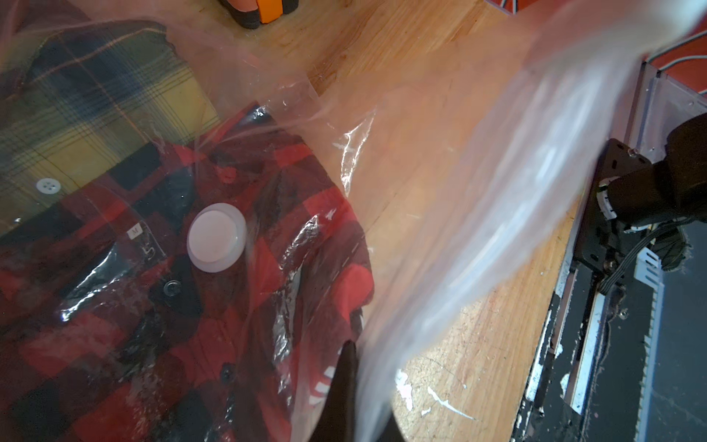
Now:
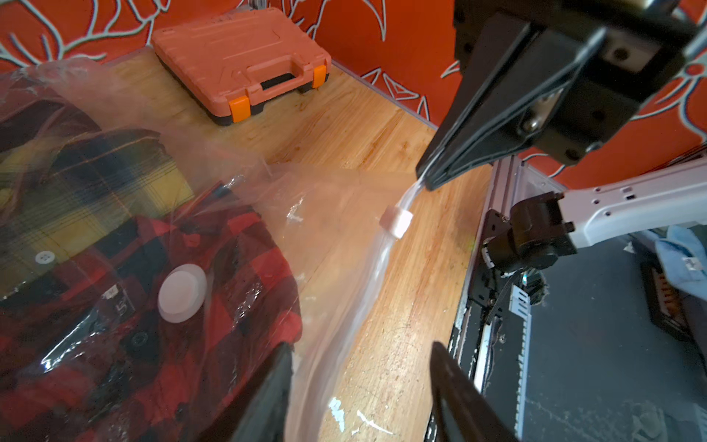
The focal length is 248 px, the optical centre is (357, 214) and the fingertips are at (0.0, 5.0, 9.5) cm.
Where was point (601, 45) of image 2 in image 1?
out of view
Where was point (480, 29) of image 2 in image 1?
out of view
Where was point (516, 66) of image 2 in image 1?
out of view
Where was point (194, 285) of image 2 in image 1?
[231, 229]
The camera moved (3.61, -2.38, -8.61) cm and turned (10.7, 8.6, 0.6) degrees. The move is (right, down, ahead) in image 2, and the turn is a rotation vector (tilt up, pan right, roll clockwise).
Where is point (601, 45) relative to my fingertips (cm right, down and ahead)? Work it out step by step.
Same point in image 1: out of view, so can't triangulate
Depth ≈ 11.4 cm
Right of the camera ≈ 11.3 cm
Down from the camera ≈ -7.3 cm
From the fingertips = (right, down, depth) - fingertips = (11.3, -7.3, 11.4) - (0.0, 5.0, 9.5) = (11.3, -12.3, 1.9) cm
Between the fingers? no
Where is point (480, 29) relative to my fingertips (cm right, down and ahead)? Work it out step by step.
Same point in image 1: out of view, so can't triangulate
Depth ≈ 14.7 cm
Right of the camera ≈ 7.3 cm
Down from the camera ≈ -10.3 cm
From the fingertips = (right, down, depth) - fingertips = (7.3, -10.3, 14.7) - (0.0, 5.0, 9.5) = (7.3, -15.3, 5.2) cm
Between the fingers? no
